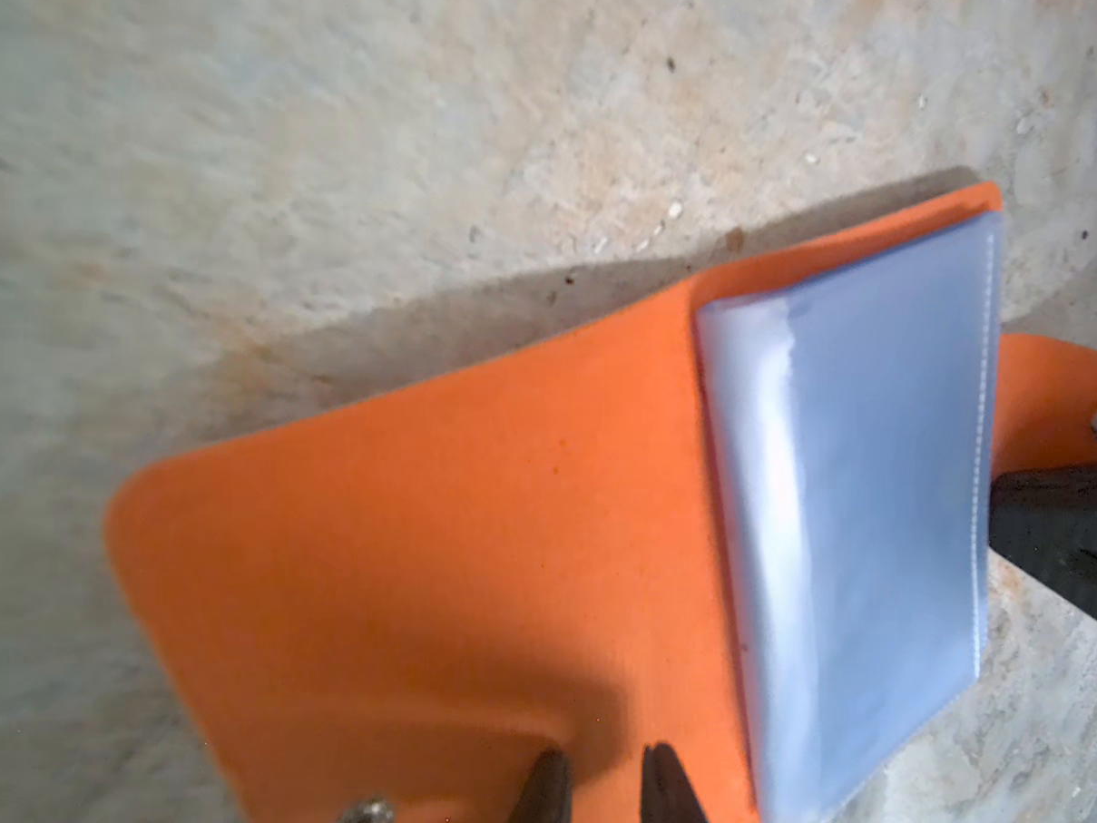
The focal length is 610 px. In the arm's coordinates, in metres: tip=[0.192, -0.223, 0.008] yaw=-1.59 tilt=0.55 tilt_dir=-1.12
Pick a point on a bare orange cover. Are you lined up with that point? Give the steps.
Bare orange cover: pixel (423, 556)
Spot straight below the gripper: (585, 767)
Offset right in the image ≈ -0.024 m
Offset up in the image ≈ 0.040 m
Image right, in the arm's axes = (cos(yaw), sin(yaw)) = (cos(-1.59), sin(-1.59)) = (-0.019, -1.000)
Image up, in the arm's axes = (-sin(yaw), cos(yaw)) = (1.000, -0.019)
Move = offset right × image right + offset up × image up = -0.024 × (-0.019, -1.000) + 0.040 × (1.000, -0.019) = (0.040, 0.023) m
New position = tip + move = (0.192, -0.223) + (0.040, 0.023) = (0.232, -0.200) m
Distance to move = √(0.040² + 0.023²) = 0.046 m
Lined up (within 0.02 m)? 0.046 ≥ 0.02, so no
